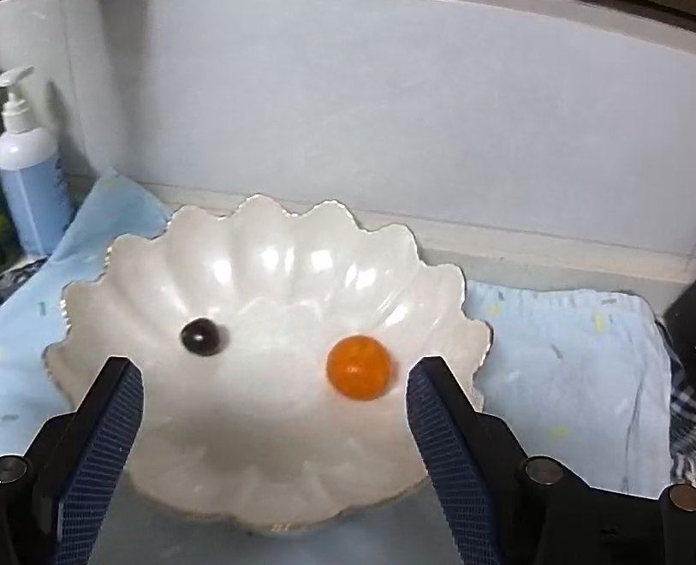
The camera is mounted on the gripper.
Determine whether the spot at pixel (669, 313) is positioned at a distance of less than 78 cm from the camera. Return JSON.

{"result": true}

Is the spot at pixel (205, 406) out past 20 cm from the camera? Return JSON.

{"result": true}

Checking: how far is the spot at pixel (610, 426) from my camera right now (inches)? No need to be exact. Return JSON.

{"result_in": 14}

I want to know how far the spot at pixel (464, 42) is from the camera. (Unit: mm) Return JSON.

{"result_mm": 344}

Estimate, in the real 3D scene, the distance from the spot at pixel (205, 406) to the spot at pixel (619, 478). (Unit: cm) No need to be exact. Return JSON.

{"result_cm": 29}

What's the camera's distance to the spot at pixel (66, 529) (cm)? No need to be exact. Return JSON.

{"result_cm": 7}

